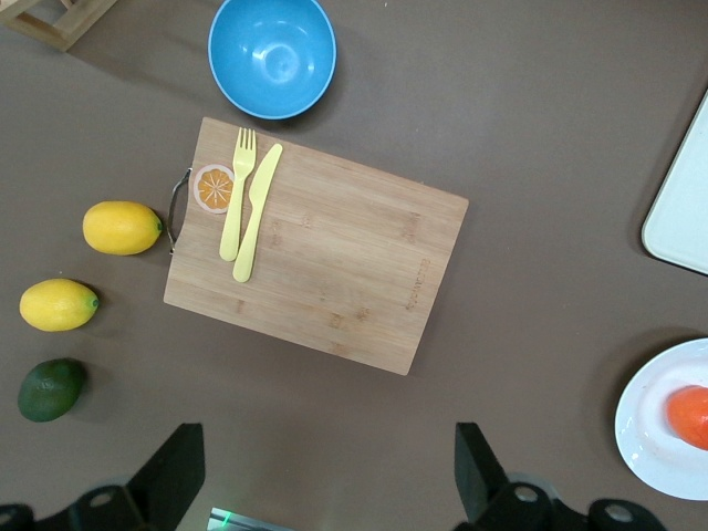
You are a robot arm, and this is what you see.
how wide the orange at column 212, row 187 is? roughly 1.8 inches
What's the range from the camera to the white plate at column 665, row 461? roughly 22.8 inches
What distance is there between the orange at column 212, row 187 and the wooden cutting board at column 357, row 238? roughly 7.2 inches
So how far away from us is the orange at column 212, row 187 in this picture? roughly 20.1 inches
